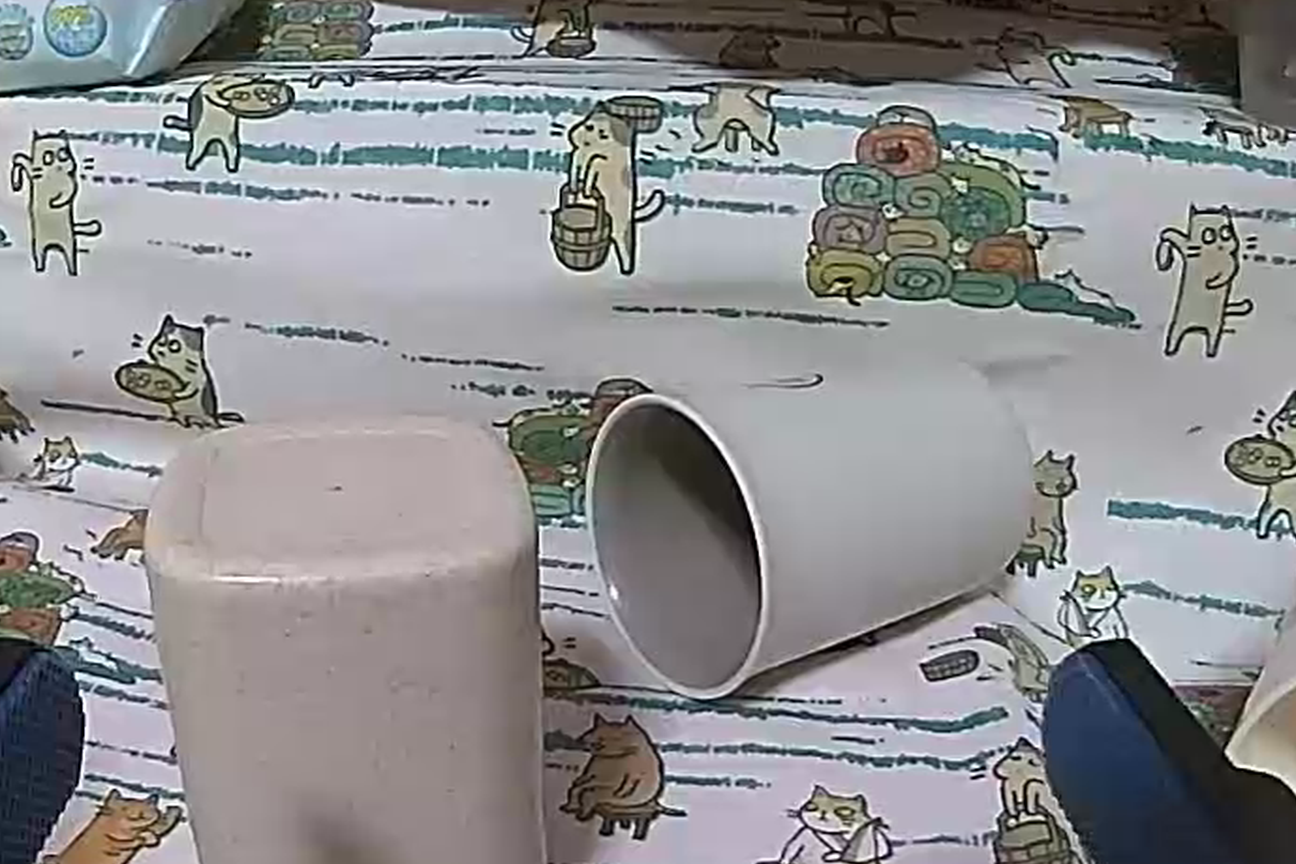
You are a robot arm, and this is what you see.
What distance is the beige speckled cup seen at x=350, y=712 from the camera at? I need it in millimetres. approx. 170 millimetres
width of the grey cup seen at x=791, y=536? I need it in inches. approx. 3 inches
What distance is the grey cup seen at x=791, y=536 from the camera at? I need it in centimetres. approx. 27 centimetres
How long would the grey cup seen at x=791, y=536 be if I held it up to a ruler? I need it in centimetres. approx. 13 centimetres
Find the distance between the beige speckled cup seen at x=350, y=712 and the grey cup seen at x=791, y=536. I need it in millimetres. approx. 132 millimetres
